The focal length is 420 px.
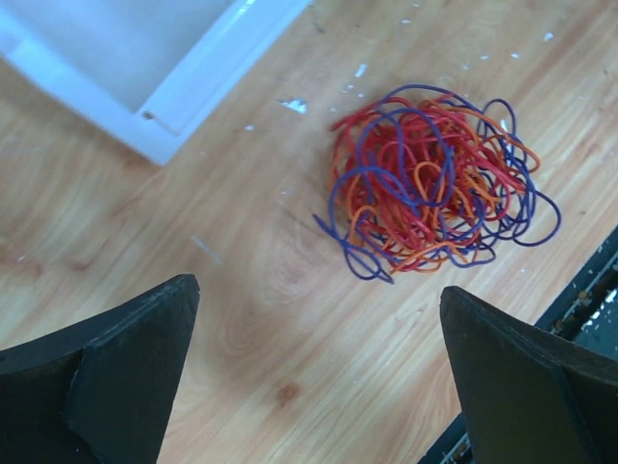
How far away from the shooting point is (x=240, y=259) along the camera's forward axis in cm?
24.2

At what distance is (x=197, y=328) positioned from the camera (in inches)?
9.60

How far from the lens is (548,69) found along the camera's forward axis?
263mm

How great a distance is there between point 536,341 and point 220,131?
185 mm

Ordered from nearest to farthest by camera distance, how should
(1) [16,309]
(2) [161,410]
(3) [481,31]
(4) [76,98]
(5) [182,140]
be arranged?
(2) [161,410] → (4) [76,98] → (5) [182,140] → (1) [16,309] → (3) [481,31]

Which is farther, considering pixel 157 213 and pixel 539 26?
pixel 539 26

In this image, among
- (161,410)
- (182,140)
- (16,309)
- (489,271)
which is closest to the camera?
(161,410)

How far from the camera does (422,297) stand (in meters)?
0.273

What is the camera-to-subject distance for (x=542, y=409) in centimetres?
7.8

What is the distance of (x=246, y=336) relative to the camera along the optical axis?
0.251 metres

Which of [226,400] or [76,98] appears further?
[226,400]

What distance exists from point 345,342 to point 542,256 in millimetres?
150

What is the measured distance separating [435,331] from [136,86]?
9.07 inches

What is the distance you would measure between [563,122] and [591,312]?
14.6cm

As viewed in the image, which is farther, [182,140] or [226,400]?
[226,400]

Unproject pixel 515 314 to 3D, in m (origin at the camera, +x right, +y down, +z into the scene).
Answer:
(0.146, 0.058, 0.292)

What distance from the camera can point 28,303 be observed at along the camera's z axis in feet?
0.728

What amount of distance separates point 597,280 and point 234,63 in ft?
0.986

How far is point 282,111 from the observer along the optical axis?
0.232 meters

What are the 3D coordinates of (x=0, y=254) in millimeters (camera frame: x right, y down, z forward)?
(-156, 11, 215)

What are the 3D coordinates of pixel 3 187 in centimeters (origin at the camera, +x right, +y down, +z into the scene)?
(-15.1, -2.2, 21.0)

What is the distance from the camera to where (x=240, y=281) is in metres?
0.245

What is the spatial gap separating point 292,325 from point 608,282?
0.245 meters
